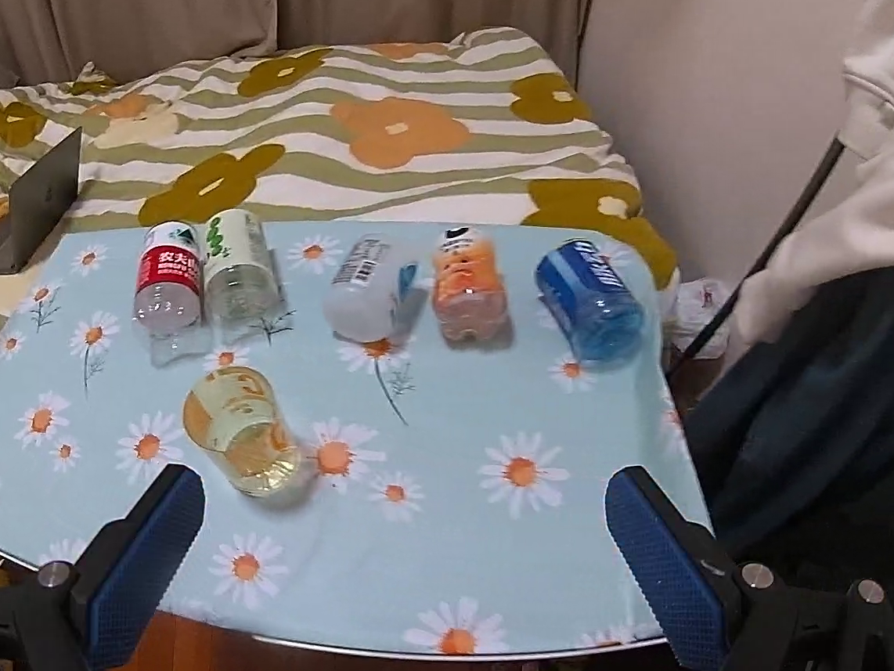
Measured in 3D, the distance from the orange bottle at (470, 301) to the white bottle at (370, 286) is 7.7 cm.
To grasp the white bottle at (370, 286), the gripper must open about 5.8 cm.
A grasp on the orange bottle at (470, 301) requires a jaw opening of about 5.4 cm.
Physically, the white bottle at (370, 286) is about 9.1 cm in length.
Measured along its longest side, the orange bottle at (470, 301) is about 9.5 cm.
